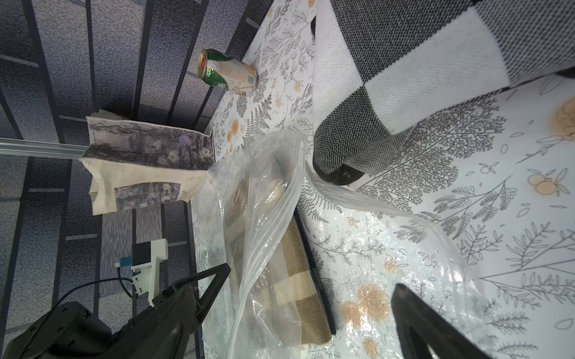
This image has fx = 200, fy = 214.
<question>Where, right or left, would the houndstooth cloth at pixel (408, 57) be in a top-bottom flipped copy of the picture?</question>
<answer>right</answer>
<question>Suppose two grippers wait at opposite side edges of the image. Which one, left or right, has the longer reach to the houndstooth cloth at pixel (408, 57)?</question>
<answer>left</answer>
